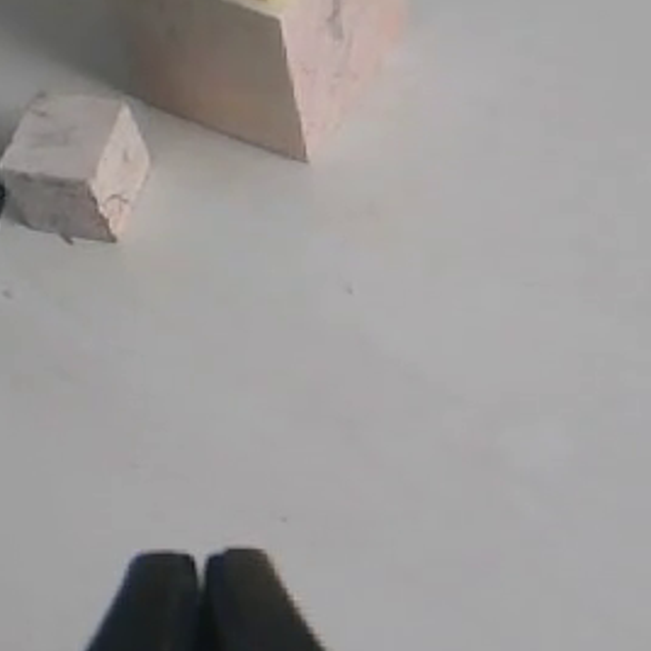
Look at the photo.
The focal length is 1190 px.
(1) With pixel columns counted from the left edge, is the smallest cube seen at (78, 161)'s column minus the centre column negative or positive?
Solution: negative
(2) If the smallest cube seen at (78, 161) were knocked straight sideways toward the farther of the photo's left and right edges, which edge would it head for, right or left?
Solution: right
